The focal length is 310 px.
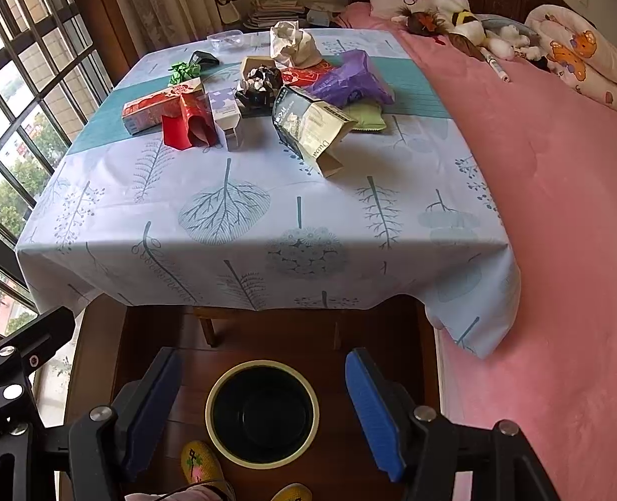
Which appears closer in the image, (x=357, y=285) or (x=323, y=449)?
(x=357, y=285)

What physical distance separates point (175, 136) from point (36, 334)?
1.171 feet

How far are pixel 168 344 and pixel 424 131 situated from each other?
2.953 ft

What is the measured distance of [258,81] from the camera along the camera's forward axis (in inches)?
14.75

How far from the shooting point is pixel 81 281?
40.4cm

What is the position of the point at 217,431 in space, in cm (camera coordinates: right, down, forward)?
(-18.4, 38.6, 55.3)

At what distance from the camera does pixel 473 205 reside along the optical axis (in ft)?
1.040

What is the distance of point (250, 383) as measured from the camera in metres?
0.700

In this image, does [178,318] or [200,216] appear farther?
[178,318]

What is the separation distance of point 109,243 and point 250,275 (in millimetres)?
172

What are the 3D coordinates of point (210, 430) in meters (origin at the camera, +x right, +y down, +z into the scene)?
(-0.193, 0.371, 0.532)

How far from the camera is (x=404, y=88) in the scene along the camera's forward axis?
0.450 metres

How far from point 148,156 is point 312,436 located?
23.10 inches

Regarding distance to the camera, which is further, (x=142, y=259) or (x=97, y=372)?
(x=97, y=372)

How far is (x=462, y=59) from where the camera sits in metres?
0.867

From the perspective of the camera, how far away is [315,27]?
113.5 centimetres

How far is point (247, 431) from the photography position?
0.708 meters
